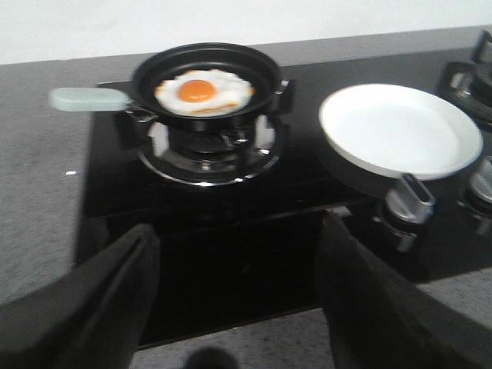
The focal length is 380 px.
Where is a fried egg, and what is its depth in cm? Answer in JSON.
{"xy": [211, 92], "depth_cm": 41.0}
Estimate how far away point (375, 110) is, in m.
0.508
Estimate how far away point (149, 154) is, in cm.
42.6
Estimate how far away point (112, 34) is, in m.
0.623
